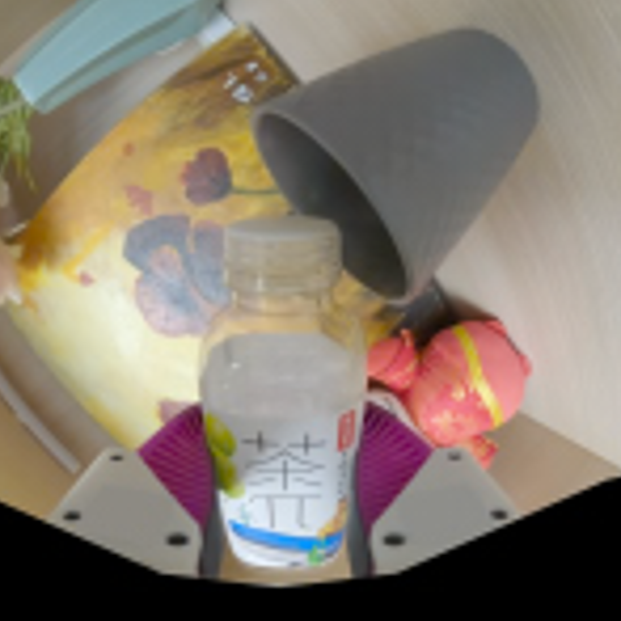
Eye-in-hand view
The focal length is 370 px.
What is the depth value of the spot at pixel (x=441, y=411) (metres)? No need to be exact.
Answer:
About 0.29 metres from the camera.
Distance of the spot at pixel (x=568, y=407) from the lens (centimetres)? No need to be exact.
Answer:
The camera is 28 centimetres from the spot at pixel (x=568, y=407).
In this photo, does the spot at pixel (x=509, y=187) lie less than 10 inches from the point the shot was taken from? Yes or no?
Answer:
Yes
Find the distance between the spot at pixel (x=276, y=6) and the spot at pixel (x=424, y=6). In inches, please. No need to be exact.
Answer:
I'd say 6 inches.
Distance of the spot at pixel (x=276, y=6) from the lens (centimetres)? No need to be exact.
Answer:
I'd say 21 centimetres.
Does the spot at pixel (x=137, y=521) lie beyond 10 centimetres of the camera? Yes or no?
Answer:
No
